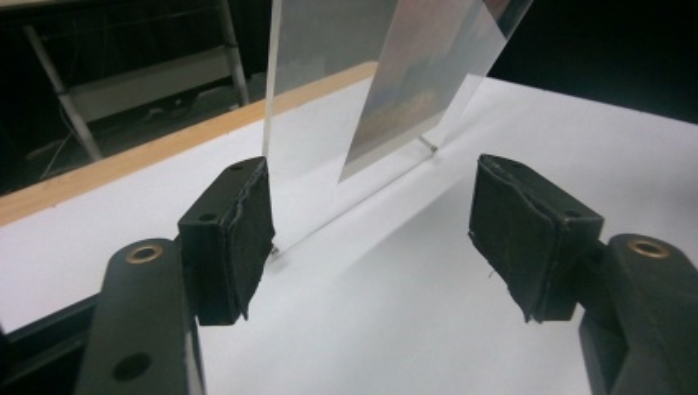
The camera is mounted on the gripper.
(1) Depth estimate for the point at column 254, row 313, please. Roughly is fine.
Solution: 0.25 m.
(2) How far does the point at column 68, row 78 lie from the point of view of this shot? Roughly is fine.
Solution: 1.54 m.
(3) How far does the point at column 68, row 78 sit from the point at column 27, row 292? Roughly is fine.
Solution: 1.71 m.
(4) Can you tell how far the point at column 157, row 129 is from the camera? Roughly is fine.
Solution: 1.94 m.
(5) How far does the point at column 119, row 223 lie from the point of view of this shot? Roughly is fine.
Solution: 0.33 m.
(6) Does the point at column 27, row 292 lie farther from the camera than the point at column 176, row 106? Reply YES or NO.
Solution: NO.
(7) What depth does the camera see the point at column 496, row 213 at? Roughly is fine.
Solution: 0.10 m.
